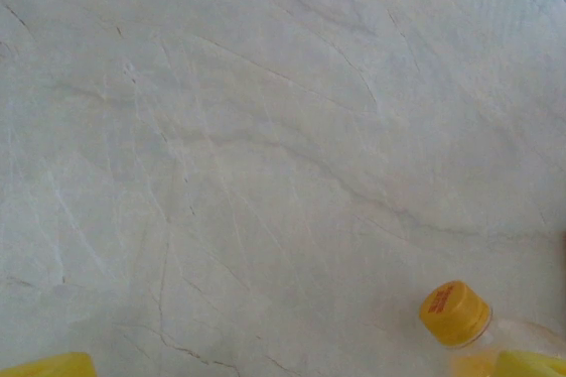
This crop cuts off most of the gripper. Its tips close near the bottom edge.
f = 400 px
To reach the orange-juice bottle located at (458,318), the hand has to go right.
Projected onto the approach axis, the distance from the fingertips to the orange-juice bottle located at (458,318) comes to 8 centimetres.
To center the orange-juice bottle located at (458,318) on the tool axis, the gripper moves 8 centimetres right and 5 centimetres down.
